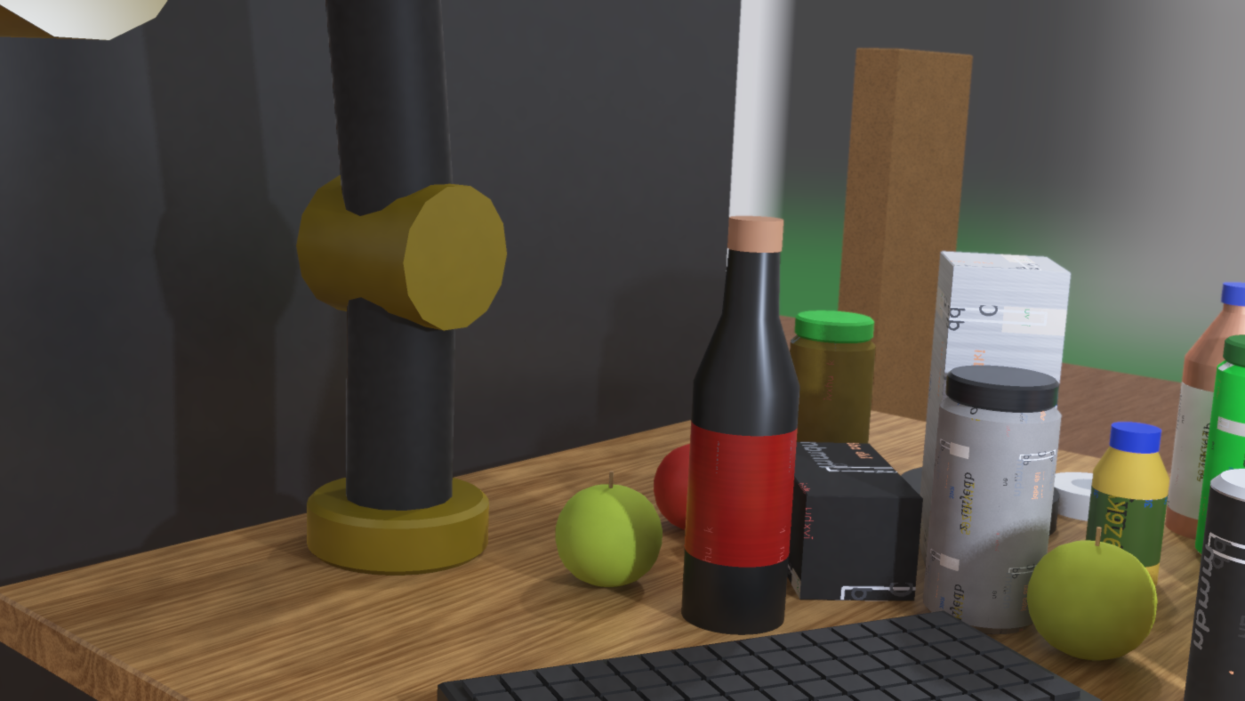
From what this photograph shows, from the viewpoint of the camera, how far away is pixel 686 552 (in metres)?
0.811

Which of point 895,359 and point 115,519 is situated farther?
point 895,359

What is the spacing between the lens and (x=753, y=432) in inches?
30.50

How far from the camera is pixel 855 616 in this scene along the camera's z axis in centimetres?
83.1

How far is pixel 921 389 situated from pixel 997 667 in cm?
356.5

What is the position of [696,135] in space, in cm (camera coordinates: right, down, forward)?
(7.4, -21.3, 140.9)

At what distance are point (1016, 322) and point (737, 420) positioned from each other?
0.212 m

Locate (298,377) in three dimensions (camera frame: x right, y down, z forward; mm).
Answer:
(-248, 21, 1087)

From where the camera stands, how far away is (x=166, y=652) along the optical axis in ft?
2.428

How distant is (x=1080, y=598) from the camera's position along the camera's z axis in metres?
0.756

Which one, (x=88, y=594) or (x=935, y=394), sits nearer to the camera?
(x=88, y=594)

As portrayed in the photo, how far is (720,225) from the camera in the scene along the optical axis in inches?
57.56

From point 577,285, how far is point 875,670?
2.155ft

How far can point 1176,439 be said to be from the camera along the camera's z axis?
1.024 metres

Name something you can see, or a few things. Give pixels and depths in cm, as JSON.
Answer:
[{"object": "bottle", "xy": [1131, 494], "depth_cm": 88.6}]

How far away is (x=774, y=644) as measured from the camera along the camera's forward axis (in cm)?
74.1

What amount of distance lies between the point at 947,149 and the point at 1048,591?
3494 millimetres
